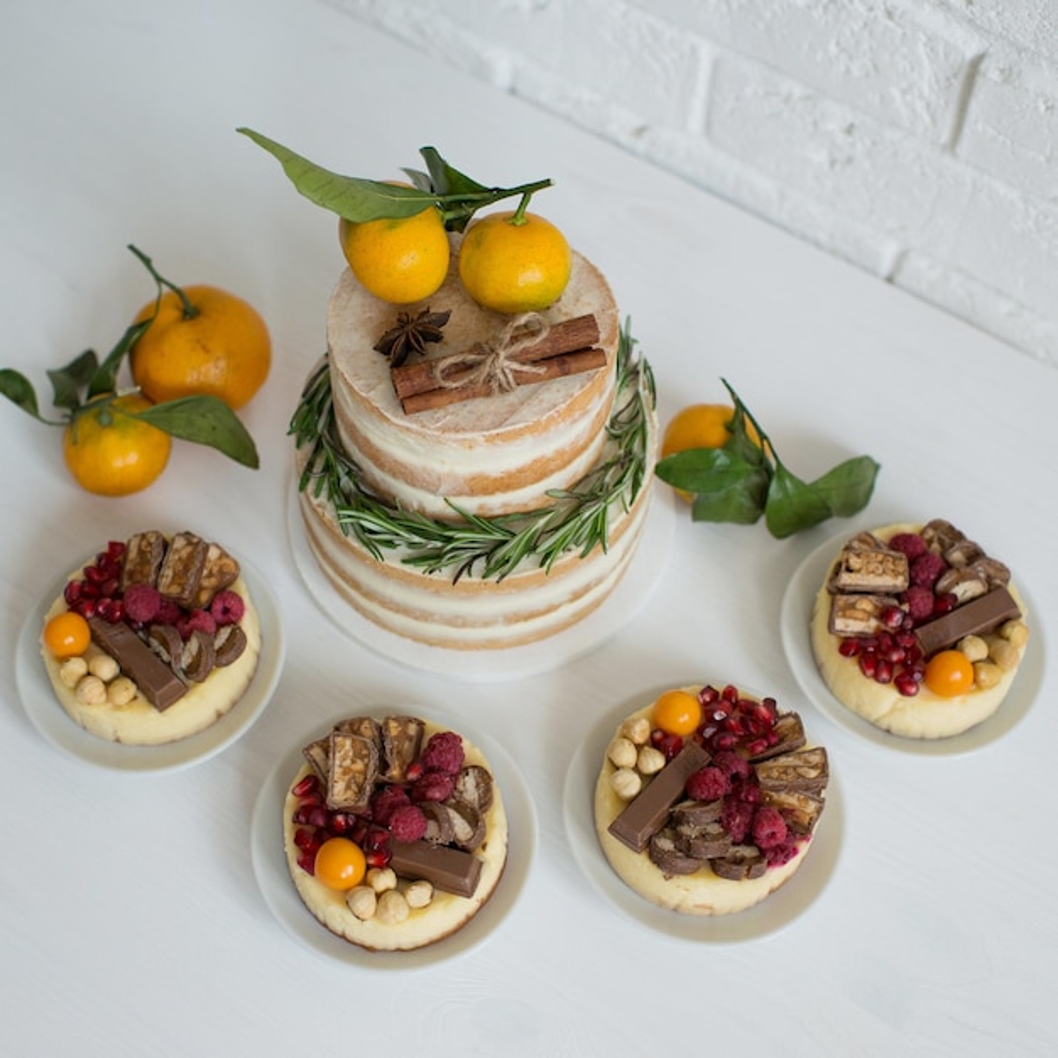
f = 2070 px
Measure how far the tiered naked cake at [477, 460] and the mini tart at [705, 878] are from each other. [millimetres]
202 millimeters
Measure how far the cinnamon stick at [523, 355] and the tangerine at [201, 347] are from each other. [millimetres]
212 millimeters
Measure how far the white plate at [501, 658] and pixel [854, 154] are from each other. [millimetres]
338 millimeters
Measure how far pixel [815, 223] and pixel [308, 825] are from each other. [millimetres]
460 millimeters
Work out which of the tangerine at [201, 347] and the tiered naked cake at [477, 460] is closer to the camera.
the tiered naked cake
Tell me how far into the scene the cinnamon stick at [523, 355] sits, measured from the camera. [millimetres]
868 millimeters
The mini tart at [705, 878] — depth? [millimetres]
879 millimeters
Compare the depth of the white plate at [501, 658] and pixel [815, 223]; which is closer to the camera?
the white plate at [501, 658]
